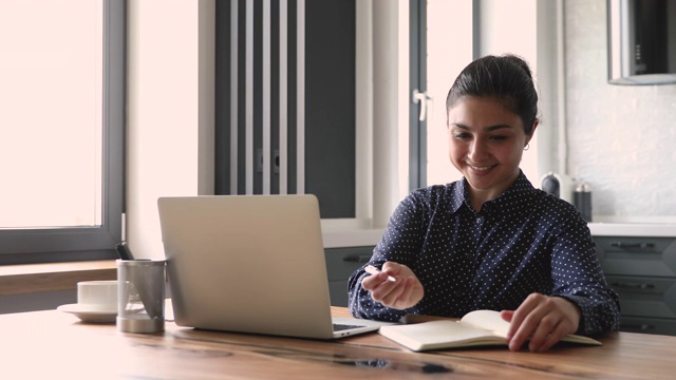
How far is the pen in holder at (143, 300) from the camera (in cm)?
152.8
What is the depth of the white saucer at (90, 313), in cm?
164.6
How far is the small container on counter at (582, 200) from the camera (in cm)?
425.0
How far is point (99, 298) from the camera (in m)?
1.671
